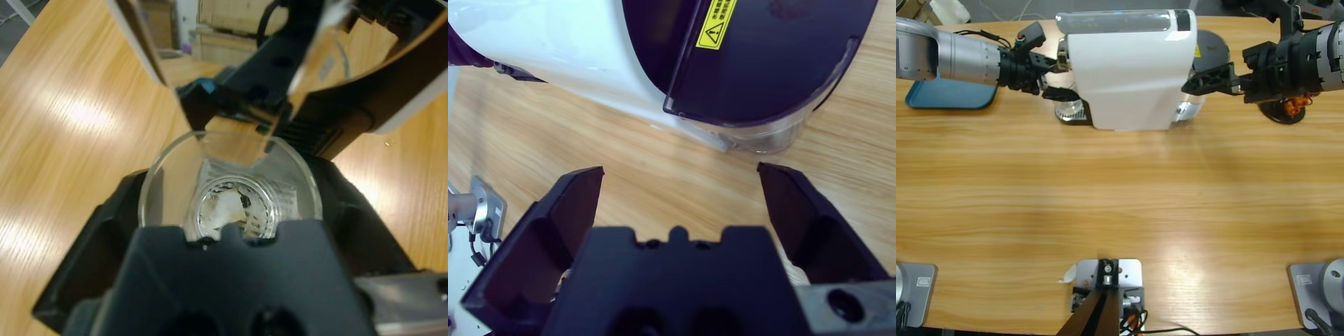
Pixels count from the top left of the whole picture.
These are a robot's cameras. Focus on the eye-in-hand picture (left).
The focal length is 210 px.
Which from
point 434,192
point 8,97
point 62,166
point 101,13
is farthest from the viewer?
point 101,13

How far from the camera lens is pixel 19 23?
132.8 centimetres

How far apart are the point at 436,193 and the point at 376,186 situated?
52 millimetres

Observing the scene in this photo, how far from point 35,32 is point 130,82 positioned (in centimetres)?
18.3

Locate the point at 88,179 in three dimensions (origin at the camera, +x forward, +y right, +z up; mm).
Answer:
(209, -142, 2)

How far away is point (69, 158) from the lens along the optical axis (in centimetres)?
21.7

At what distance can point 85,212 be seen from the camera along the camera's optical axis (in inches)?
7.90

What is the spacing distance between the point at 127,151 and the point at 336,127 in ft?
0.65

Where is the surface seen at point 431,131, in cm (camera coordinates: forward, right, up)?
(19.4, 19.3, 4.7)

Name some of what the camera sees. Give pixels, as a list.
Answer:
- clear glass tumbler [231, 203]

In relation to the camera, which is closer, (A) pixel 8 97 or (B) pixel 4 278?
(B) pixel 4 278

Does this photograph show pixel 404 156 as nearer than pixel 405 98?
No

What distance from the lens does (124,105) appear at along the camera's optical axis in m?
0.23

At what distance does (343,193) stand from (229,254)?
2.28 inches

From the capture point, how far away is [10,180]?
21.6cm

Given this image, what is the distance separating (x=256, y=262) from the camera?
48 millimetres

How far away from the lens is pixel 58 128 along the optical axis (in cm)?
22.8

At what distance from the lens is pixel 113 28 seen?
259 mm
